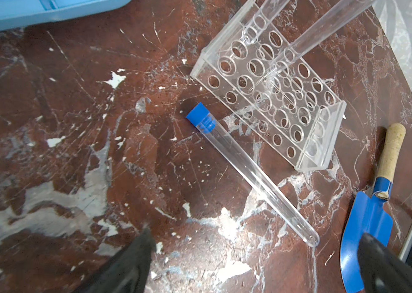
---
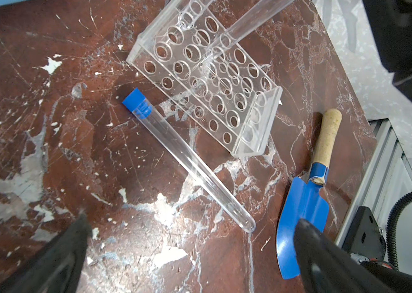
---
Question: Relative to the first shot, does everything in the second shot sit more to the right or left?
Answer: Left

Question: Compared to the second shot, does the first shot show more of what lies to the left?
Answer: Yes

